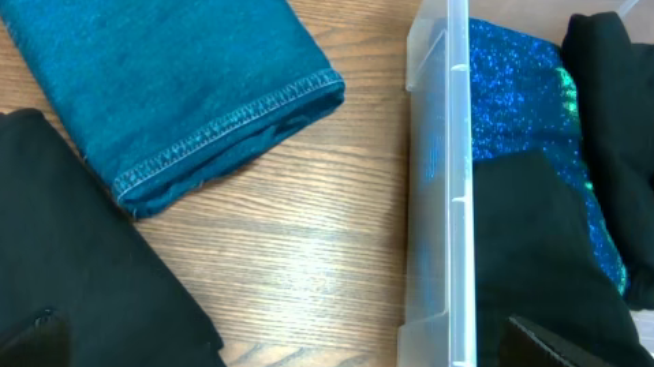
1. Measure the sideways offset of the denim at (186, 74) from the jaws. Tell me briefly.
Probably 0.069 meters left.
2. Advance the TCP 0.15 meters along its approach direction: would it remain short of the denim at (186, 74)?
Yes.
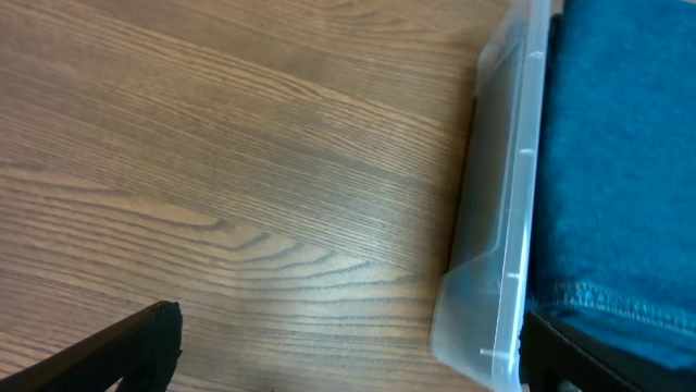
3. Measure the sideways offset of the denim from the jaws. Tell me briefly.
Probably 0.156 meters right.
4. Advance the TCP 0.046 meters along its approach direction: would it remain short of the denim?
Yes.
